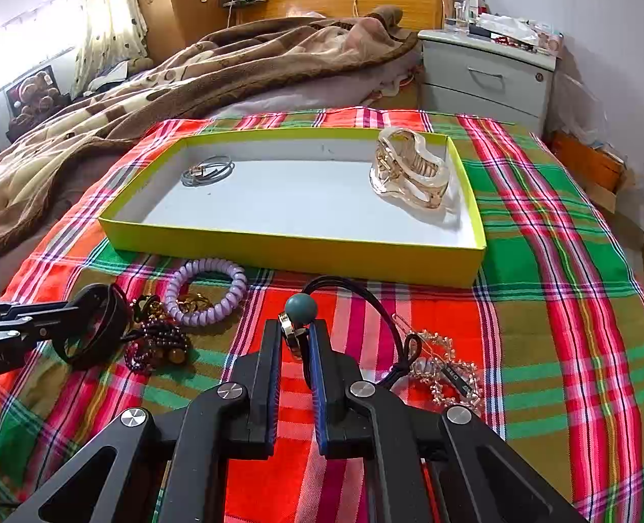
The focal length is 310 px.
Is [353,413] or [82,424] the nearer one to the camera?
[353,413]

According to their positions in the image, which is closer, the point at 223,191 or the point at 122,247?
the point at 122,247

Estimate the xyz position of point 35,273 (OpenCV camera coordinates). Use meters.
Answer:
(-0.271, 0.015, 0.205)

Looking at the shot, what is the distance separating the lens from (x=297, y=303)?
0.120m

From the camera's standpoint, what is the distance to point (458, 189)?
0.724 ft

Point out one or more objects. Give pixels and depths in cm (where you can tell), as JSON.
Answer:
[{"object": "clear beaded clip", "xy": [446, 367]}, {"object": "black band", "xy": [110, 336]}, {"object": "teal bead", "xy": [300, 306], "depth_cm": 12.0}, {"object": "grey cabinet", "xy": [487, 78], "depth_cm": 64.5}, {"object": "yellow-green tray", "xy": [294, 258], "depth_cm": 17.7}, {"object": "lilac spiral hair tie", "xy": [205, 264]}]

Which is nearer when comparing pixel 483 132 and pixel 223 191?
pixel 223 191

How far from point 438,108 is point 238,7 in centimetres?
156.3

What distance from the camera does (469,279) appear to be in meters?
0.168

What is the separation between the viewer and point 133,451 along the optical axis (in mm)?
51

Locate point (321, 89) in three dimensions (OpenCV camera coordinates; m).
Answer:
(0.005, -0.372, 0.605)

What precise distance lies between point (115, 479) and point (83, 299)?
170mm

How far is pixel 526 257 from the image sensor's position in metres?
0.186

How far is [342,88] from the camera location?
0.635 metres

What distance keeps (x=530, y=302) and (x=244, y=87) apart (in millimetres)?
602

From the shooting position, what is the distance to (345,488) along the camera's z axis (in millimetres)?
108

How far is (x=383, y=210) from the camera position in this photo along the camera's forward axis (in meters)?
0.229

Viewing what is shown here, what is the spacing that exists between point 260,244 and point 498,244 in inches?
6.43
